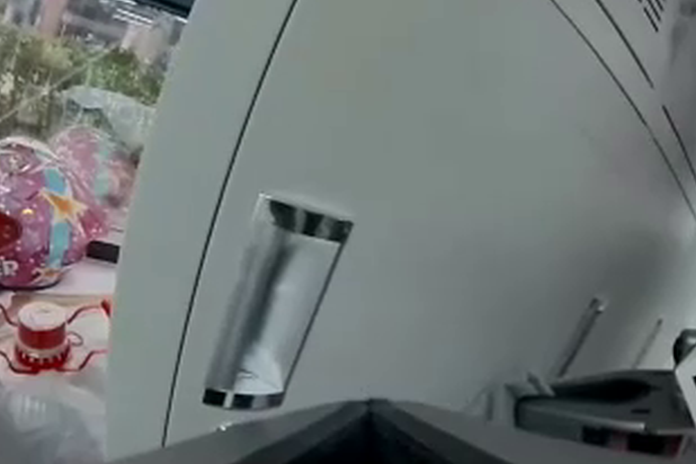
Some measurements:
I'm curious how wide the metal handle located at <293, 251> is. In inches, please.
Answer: 1.5
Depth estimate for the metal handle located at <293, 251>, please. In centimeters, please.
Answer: 13.9
